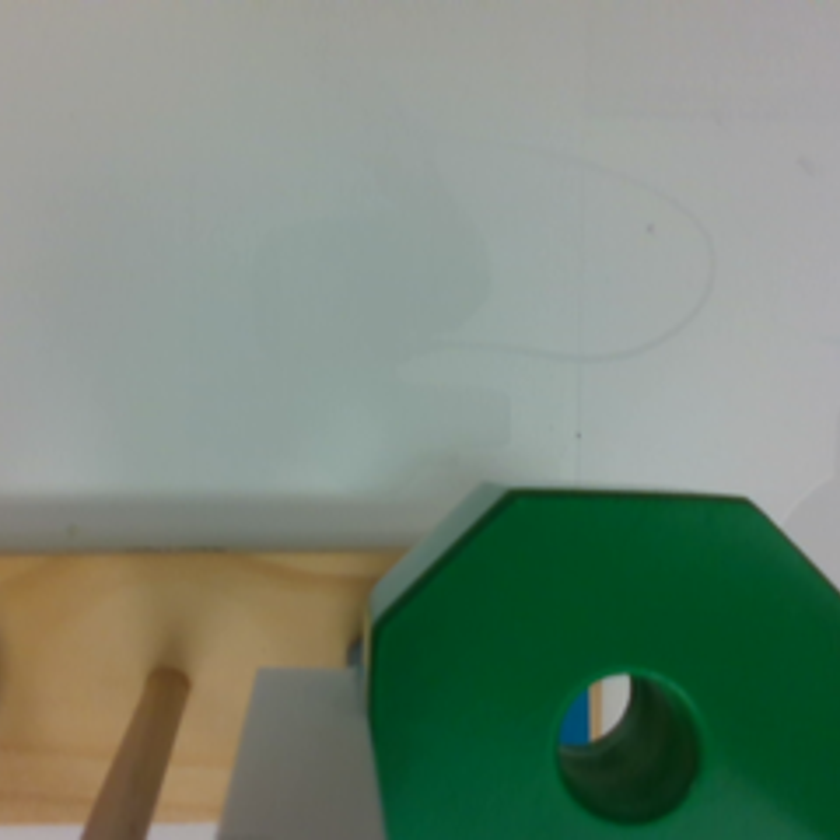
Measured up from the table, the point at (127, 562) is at 1.8 cm.
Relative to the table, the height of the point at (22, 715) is 1.8 cm.
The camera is 35.0 cm above the table.
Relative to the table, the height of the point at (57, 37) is 0.0 cm.
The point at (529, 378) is 0.0 cm above the table.
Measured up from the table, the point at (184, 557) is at 1.8 cm.
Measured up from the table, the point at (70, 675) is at 1.9 cm.
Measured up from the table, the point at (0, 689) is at 1.9 cm.
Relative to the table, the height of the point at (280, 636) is 1.8 cm.
